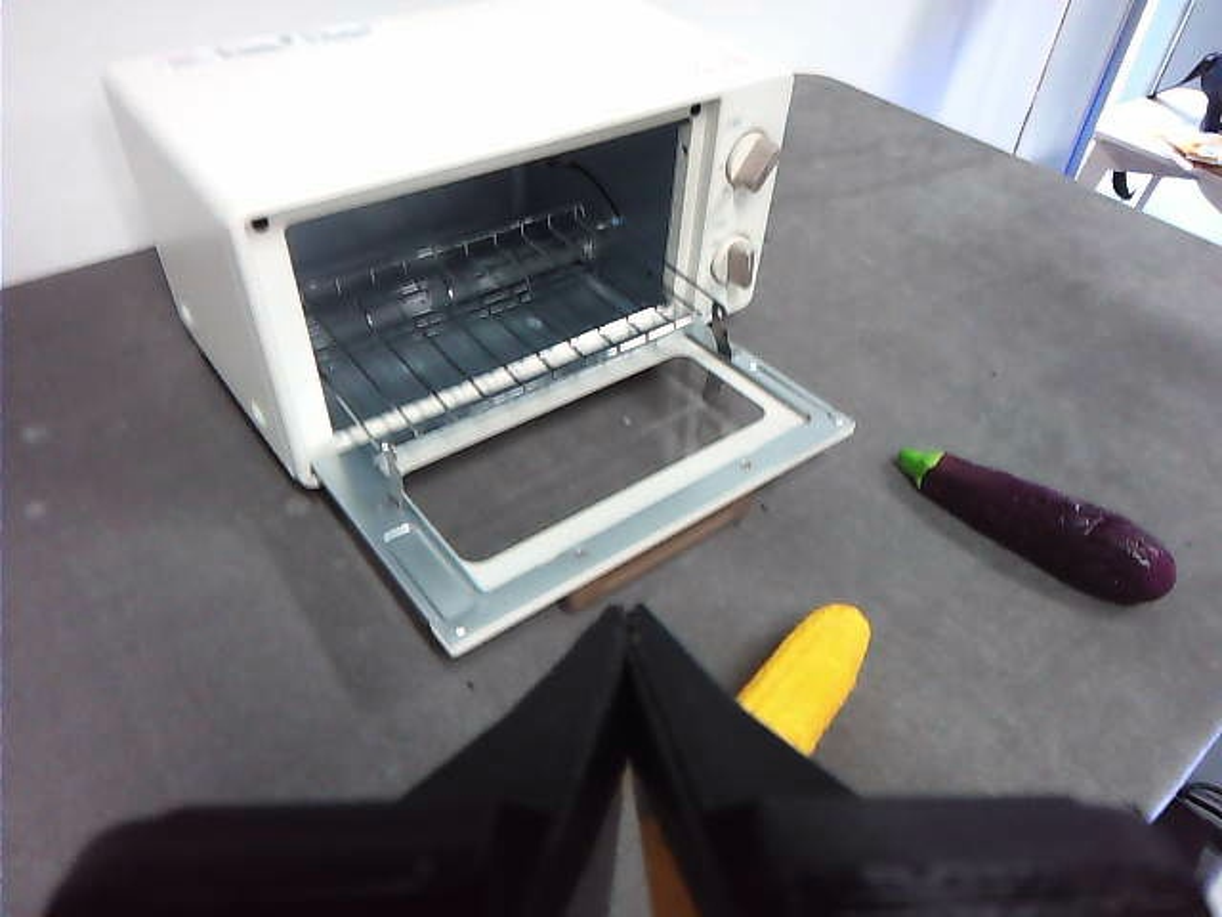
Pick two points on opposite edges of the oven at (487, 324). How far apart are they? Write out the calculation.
Actual span ≈ 36.6 cm
Opposite edges: (218, 372), (756, 277)
Apparent span = √((756 - 218)² + (372 - 277)²) = 546 px
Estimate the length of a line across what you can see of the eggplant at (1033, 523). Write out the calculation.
Actual span ≈ 4.3 cm
Opposite edges: (1019, 554), (1051, 489)
Apparent span = √((1051 - 1019)² + (554 - 489)²) = 72 px
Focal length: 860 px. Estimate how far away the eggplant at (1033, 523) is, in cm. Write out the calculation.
Depth = focal length · actual span / apparent span = 860 · 4.3 / 72 = 51.4 cm
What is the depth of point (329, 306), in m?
0.63
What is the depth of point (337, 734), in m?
0.42
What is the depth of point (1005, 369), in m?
0.67
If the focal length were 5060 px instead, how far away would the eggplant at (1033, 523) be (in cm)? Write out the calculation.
Depth = focal length · actual span / apparent span = 5060 · 4.3 / 72 = 302.2 cm
